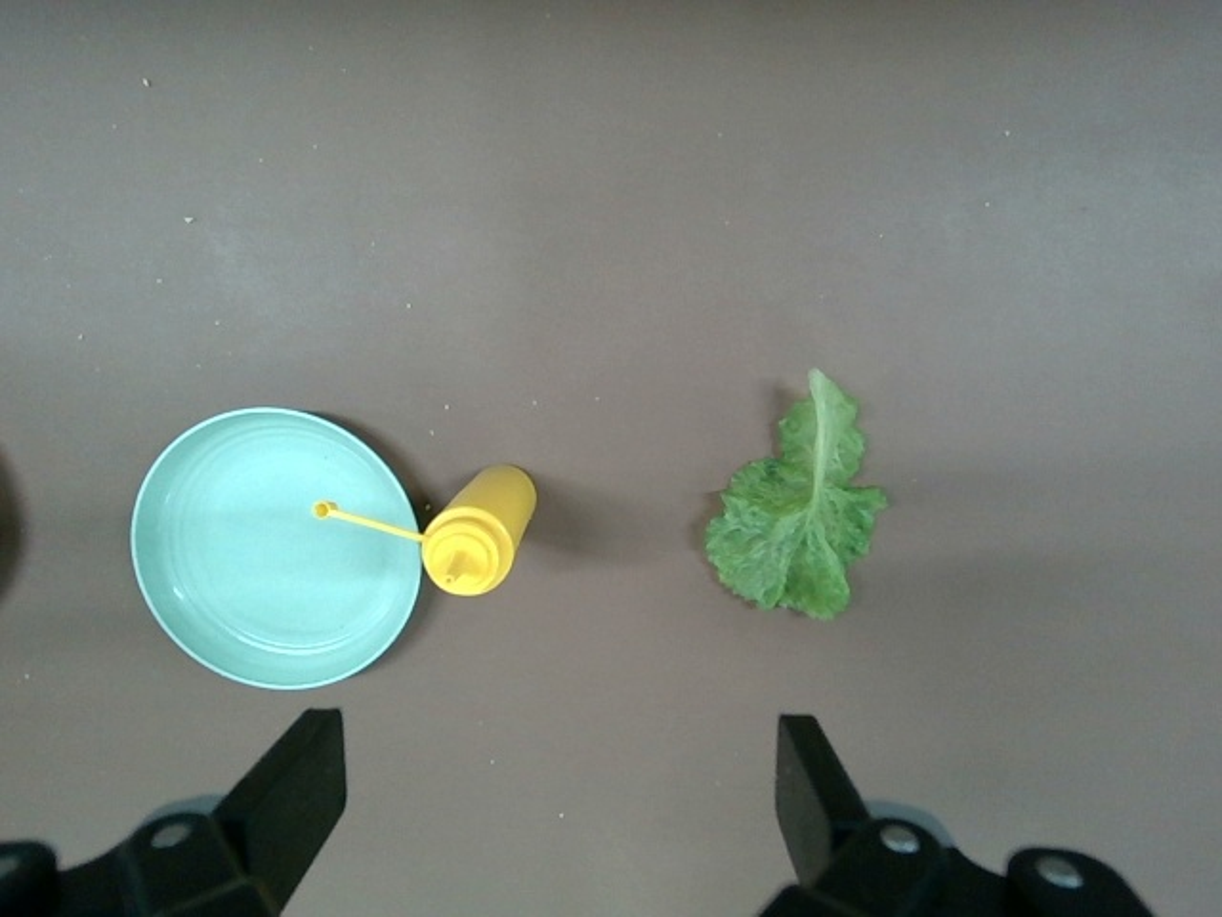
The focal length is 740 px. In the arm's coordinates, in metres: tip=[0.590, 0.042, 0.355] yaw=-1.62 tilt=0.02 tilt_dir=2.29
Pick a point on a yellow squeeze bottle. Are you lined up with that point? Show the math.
Yellow squeeze bottle: at (472, 539)
Spot straight below the gripper: (602, 482)
Error right in the image ≈ -0.061 m
Error up in the image ≈ -0.004 m
Image right, in the arm's axes = (cos(yaw), sin(yaw)) = (cos(-1.62), sin(-1.62)) = (-0.049, -0.999)
Image up, in the arm's axes = (-sin(yaw), cos(yaw)) = (0.999, -0.049)
Move = error right * image right + error up * image up = -0.061 * (-0.049, -0.999) + (-0.004) * (0.999, -0.049) = (-0.001, 0.061) m
Target = tip + move = (0.590, 0.042) + (-0.001, 0.061) = (0.589, 0.103) m
Distance to move = sqrt((-0.001)^2 + 0.061^2) = 0.061 m
Lined up (within 0.02 m)? 0.061 >= 0.02, so no
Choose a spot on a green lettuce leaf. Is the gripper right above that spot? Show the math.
Green lettuce leaf: at (787, 535)
Spot straight below the gripper: (602, 482)
Error right in the image ≈ 0.126 m
Error up in the image ≈ -0.036 m
Image right, in the arm's axes = (cos(yaw), sin(yaw)) = (cos(-1.62), sin(-1.62)) = (-0.049, -0.999)
Image up, in the arm's axes = (-sin(yaw), cos(yaw)) = (0.999, -0.049)
Move = error right * image right + error up * image up = 0.126 * (-0.049, -0.999) + (-0.036) * (0.999, -0.049) = (-0.042, -0.124) m
Target = tip + move = (0.590, 0.042) + (-0.042, -0.124) = (0.548, -0.082) m
Distance to move = sqrt((-0.042)^2 + (-0.124)^2) = 0.131 m
Lined up (within 0.02 m)? 0.131 >= 0.02, so no
